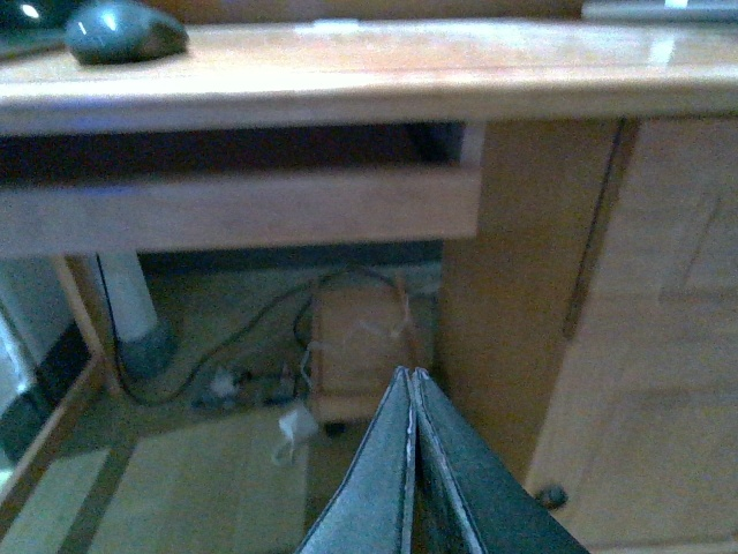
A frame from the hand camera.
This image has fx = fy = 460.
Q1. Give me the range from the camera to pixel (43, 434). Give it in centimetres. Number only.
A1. 100.6

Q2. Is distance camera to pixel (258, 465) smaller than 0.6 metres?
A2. no

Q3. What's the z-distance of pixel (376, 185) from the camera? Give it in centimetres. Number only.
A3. 30.6

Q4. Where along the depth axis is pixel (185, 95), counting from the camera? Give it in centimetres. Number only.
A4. 27.1

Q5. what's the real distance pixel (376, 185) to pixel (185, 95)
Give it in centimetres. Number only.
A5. 12.8

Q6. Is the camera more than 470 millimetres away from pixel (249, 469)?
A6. yes

